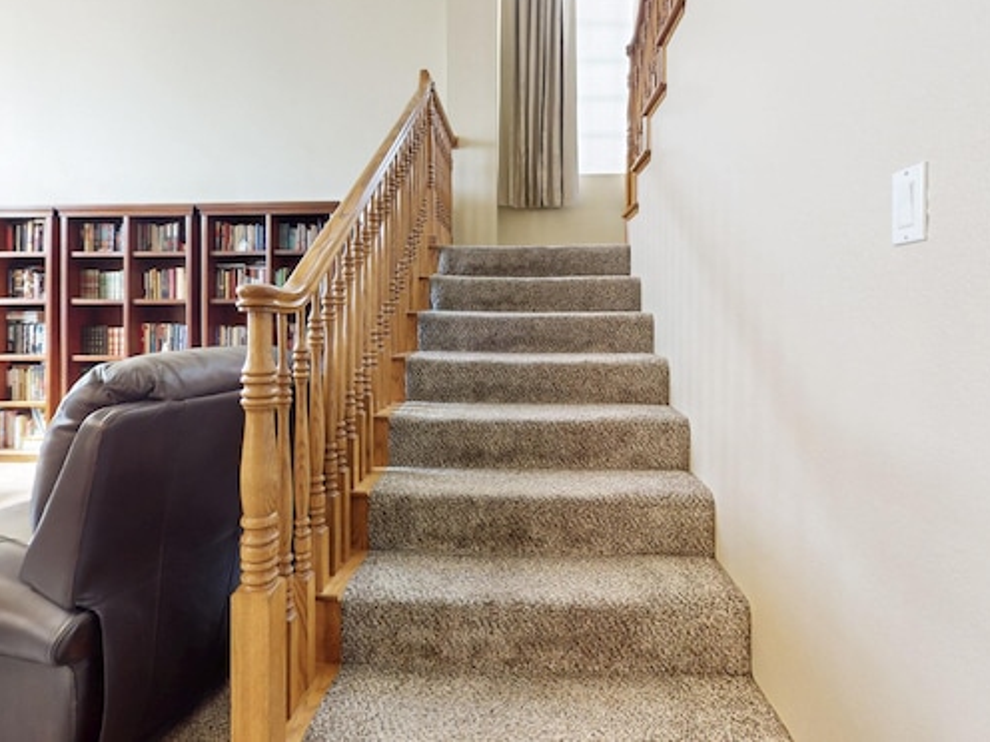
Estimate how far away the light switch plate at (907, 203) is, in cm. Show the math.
Edge pixels: (909, 166), (909, 244)
Real span ≈ 11.7 cm
Span in pixels = 244 - 166 = 78 px
Focal length ≈ 610 px
Depth = focal length * real span / span in pixels = 610 * 11.7 / 78 = 91.5 cm
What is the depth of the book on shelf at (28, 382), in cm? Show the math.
Edge pixels: (5, 382), (46, 382)
Real span ≈ 29.8 cm
Span in pixels = 46 - 5 = 41 px
Depth = focal length * real span / span in pixels = 610 * 29.8 / 41 = 443.4 cm
